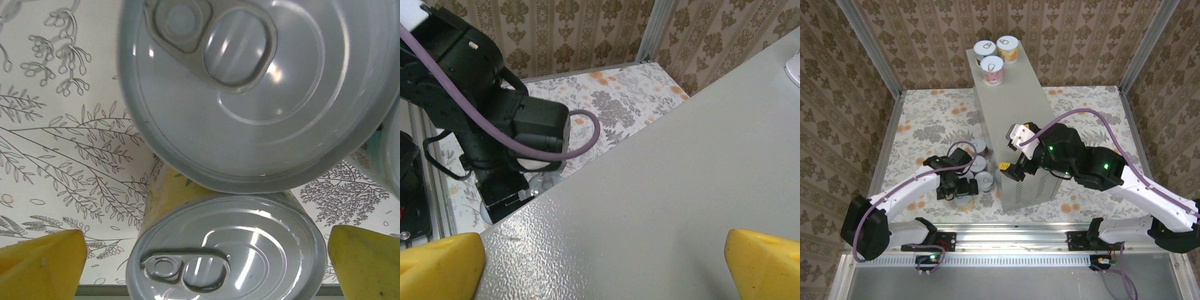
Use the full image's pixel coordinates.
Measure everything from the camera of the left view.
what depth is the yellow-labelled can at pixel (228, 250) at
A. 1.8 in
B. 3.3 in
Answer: B.
